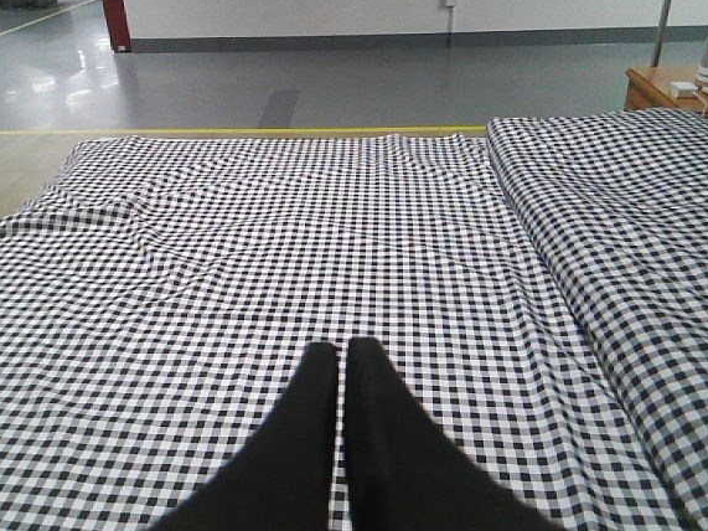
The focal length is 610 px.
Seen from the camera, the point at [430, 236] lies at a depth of 107.4 cm.
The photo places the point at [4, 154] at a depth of 288.9 cm.
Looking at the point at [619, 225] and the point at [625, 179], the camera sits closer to the point at [619, 225].
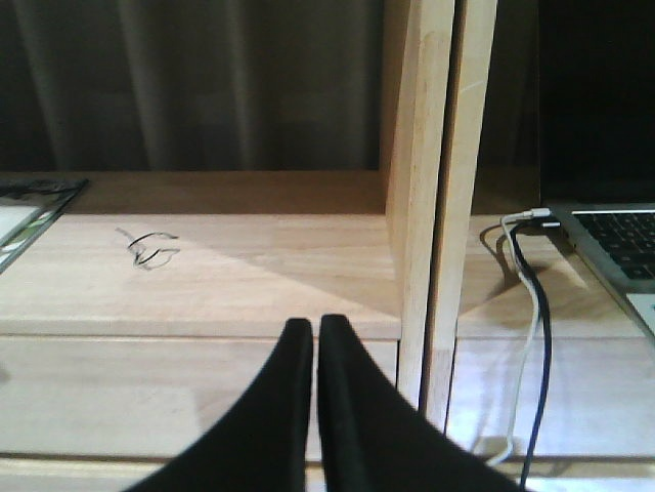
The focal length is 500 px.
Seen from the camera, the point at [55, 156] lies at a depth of 72.2 cm.
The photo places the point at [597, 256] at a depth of 44.6 cm.
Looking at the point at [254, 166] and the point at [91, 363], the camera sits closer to the point at [91, 363].
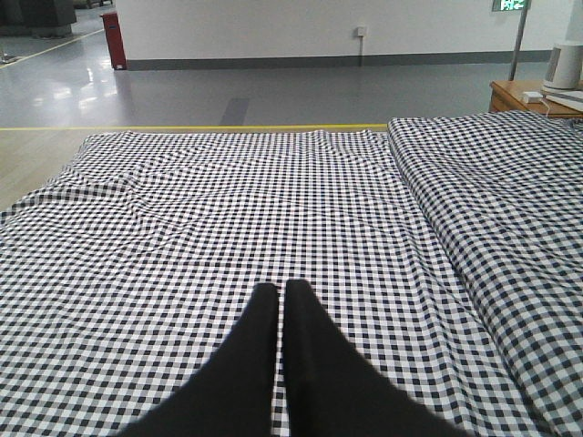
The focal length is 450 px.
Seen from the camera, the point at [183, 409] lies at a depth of 6.5 cm.
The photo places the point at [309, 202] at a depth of 109.2 cm.
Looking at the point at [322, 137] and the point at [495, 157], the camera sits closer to the point at [495, 157].
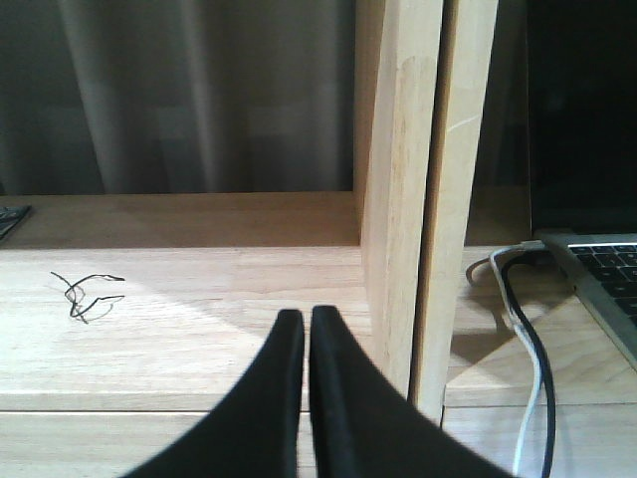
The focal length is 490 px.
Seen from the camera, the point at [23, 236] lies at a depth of 49.4 cm.
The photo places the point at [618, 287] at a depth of 37.2 cm.
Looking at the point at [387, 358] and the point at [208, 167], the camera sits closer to the point at [387, 358].
